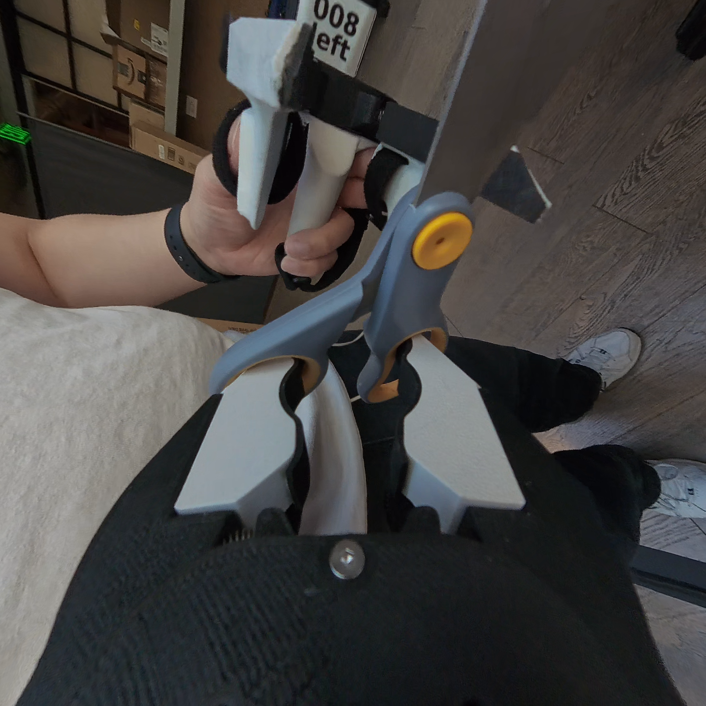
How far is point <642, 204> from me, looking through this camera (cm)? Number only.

73.4

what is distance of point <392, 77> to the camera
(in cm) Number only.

165.8

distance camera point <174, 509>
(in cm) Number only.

6.2

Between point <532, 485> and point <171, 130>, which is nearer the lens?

point <532, 485>

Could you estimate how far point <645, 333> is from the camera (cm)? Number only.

71.5

